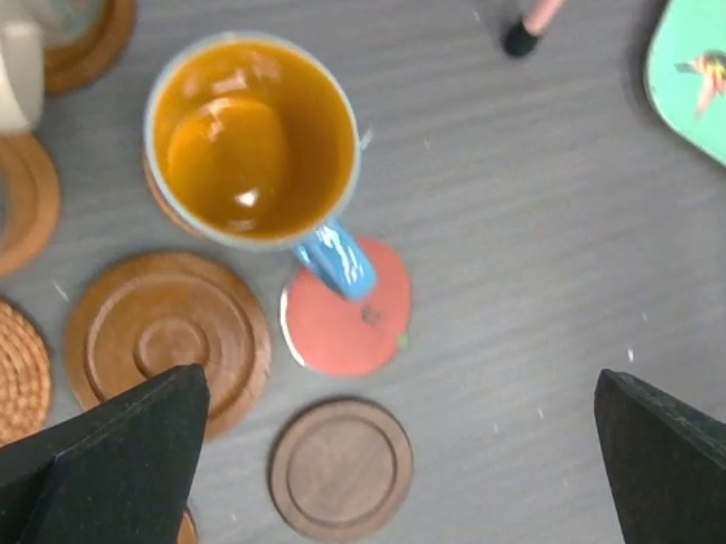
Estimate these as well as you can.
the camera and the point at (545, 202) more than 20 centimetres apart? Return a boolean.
true
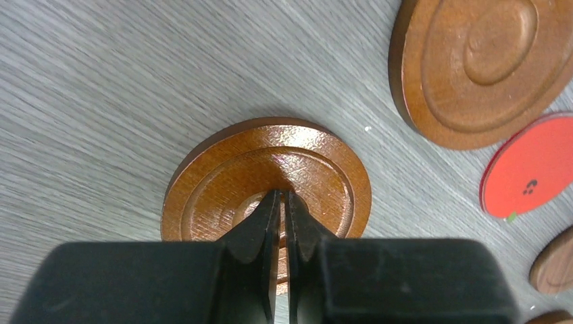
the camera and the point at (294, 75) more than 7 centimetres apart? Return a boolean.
true
